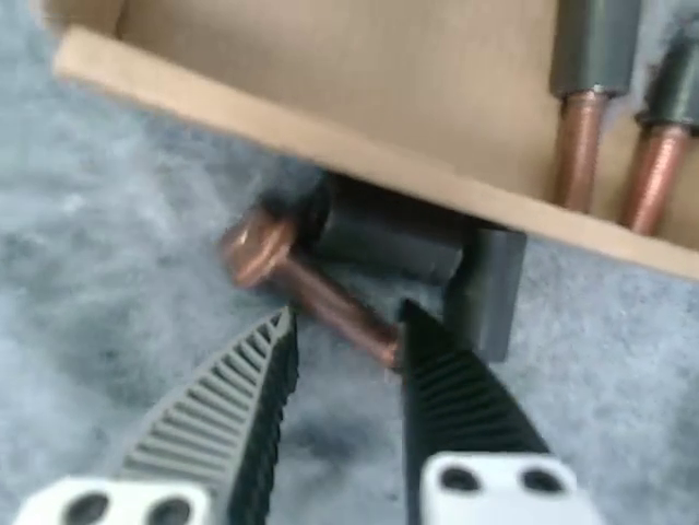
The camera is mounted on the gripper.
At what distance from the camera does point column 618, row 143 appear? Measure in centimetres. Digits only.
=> 13.8
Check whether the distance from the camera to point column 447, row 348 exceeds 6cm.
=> yep
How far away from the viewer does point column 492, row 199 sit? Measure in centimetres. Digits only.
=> 9.0
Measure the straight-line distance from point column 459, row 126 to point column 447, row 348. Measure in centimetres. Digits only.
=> 5.7
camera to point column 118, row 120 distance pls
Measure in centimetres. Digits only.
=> 10.6
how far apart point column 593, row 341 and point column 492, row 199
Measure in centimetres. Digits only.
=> 8.5
